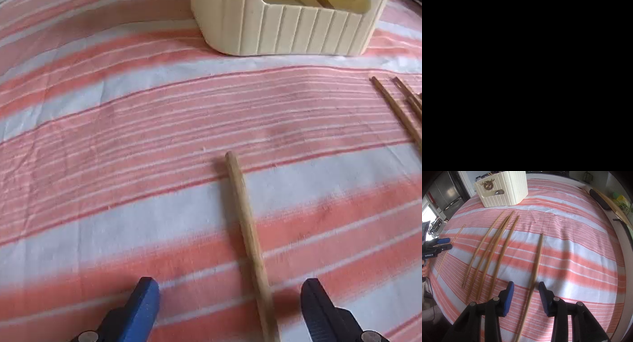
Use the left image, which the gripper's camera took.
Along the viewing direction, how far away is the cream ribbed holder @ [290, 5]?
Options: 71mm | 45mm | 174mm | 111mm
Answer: 174mm
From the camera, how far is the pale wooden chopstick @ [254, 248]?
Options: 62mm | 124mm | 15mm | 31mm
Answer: 124mm
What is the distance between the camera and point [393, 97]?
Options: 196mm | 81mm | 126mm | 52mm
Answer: 196mm
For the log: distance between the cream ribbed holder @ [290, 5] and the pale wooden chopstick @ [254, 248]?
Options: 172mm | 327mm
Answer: 172mm
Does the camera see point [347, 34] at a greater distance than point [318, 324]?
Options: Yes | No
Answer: Yes
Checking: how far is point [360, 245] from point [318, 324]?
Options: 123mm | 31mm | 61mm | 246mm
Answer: 61mm
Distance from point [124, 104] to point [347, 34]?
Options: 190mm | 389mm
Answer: 190mm
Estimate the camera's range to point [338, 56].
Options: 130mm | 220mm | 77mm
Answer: 220mm
